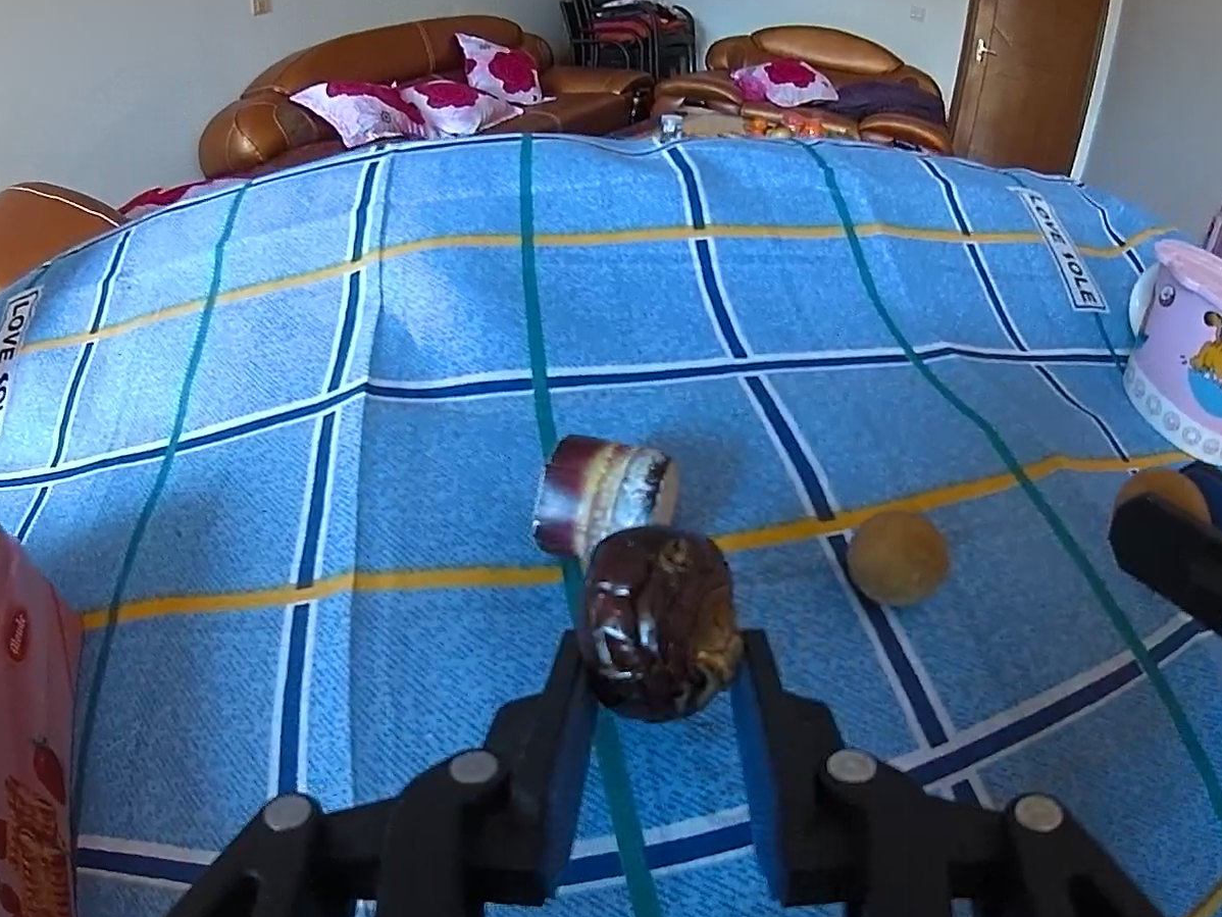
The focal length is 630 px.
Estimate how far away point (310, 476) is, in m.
0.179
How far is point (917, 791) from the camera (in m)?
0.072
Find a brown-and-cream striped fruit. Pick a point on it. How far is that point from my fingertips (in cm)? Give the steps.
Where the fingertips would meet: at (662, 654), depth ~ 13.1 cm
Brown-and-cream striped fruit: at (605, 493), depth ~ 14.7 cm
Ahead = object depth - fingertip depth = 14.7 - 13.1 = 1.6 cm
Right of the fingertips ~ -1.3 cm
Down from the fingertips ~ -3.4 cm
Straight-line distance = sqrt(ahead**2 + right**2 + down**2) = sqrt(1.6**2 + (-1.3)**2 + (-3.4)**2) = 4.0 cm
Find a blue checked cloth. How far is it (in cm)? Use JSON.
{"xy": [437, 324], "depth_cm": 22.3}
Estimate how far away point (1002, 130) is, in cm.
304.8
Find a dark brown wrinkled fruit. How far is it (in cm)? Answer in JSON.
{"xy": [660, 640], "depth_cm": 10.2}
